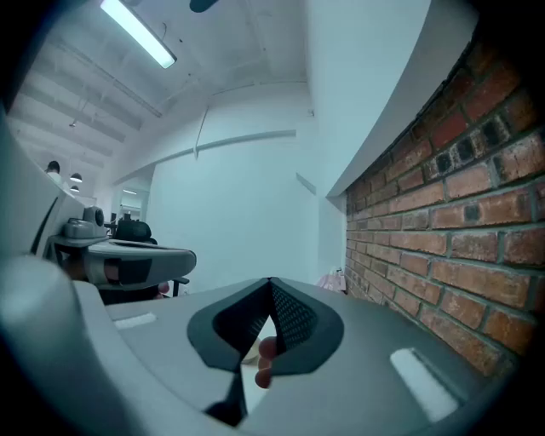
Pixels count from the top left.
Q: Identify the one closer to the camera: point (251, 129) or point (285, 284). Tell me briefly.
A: Pretty sure it's point (285, 284).
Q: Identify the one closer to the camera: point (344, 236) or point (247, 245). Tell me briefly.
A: Pretty sure it's point (344, 236).
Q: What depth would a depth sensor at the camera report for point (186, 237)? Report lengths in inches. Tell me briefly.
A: 51.2 inches or so.
